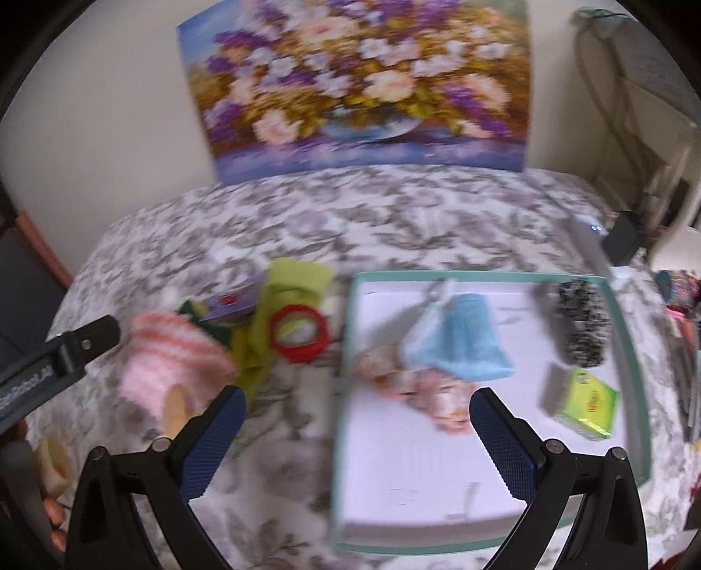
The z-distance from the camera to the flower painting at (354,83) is 31.7 cm.
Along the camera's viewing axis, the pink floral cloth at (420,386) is 18.7 cm out.
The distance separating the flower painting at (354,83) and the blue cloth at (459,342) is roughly 41.1 cm.
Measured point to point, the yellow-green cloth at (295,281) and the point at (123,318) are 32.4 cm apart.
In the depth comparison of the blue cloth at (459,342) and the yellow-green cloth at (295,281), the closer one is the blue cloth.
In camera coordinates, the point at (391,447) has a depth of 19.0 cm.
